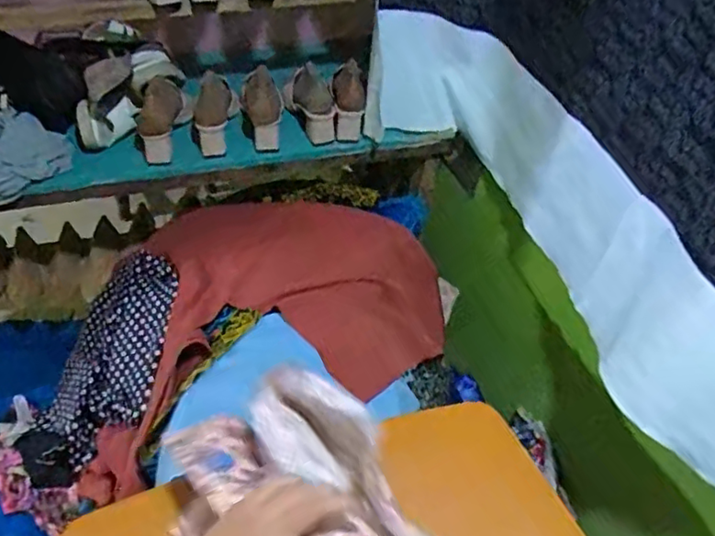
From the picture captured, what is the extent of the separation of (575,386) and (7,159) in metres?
1.17

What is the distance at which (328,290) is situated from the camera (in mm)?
946

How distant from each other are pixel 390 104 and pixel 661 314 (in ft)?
2.02

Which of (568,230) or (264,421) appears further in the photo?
(568,230)

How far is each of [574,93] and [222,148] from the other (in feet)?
2.00

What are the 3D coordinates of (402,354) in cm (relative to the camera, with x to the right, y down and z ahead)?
(6.9, 13.6, 97.2)

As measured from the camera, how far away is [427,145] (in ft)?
4.04

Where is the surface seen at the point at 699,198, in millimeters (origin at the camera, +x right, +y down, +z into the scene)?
(375, -76, 702)

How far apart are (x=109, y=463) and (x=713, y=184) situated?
103.1 centimetres

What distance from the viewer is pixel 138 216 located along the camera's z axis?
5.263 ft

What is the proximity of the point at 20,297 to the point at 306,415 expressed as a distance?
1213 millimetres

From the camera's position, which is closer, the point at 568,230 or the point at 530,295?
the point at 568,230

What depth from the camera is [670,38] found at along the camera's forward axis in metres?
0.74

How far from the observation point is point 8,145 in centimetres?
103.0

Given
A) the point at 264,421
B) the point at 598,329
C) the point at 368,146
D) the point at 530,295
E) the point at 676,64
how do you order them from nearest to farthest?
the point at 264,421
the point at 676,64
the point at 598,329
the point at 368,146
the point at 530,295

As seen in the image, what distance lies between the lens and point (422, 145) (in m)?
1.23

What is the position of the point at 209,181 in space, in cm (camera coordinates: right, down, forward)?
(-28.7, -16.8, 117.6)

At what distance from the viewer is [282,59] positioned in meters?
1.42

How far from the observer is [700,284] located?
28.16 inches

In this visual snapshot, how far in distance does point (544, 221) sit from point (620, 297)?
0.24 meters

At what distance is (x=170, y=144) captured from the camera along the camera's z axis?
109.0 cm

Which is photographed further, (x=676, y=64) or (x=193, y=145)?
(x=193, y=145)

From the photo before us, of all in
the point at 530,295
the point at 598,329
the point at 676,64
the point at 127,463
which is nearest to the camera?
the point at 676,64
